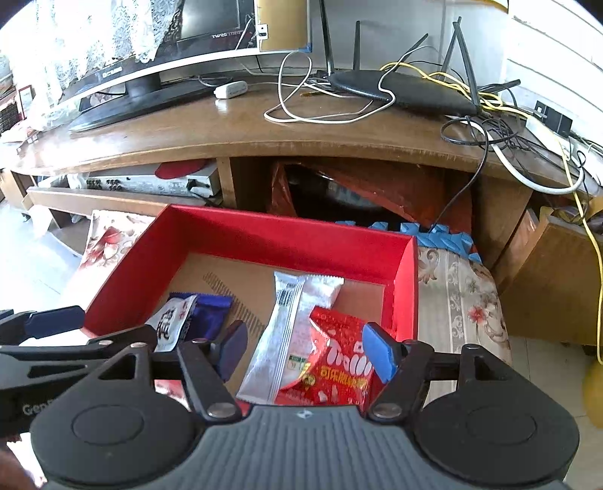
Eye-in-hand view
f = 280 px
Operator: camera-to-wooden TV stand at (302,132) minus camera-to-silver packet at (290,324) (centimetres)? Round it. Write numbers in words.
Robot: Four centimetres
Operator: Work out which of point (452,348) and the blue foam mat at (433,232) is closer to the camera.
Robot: Point (452,348)
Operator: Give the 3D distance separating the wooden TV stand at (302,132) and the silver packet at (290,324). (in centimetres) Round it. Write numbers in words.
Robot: Twenty centimetres
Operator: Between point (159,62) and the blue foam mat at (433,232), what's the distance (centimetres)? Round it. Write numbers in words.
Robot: Fifty-nine centimetres
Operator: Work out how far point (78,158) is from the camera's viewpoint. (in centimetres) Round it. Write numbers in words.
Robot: Thirty-three centimetres
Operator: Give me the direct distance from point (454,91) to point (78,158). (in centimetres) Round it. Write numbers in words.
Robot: Sixty-four centimetres
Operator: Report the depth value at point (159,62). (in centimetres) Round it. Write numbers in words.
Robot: Forty centimetres
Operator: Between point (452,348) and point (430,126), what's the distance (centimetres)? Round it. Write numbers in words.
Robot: Twenty-seven centimetres
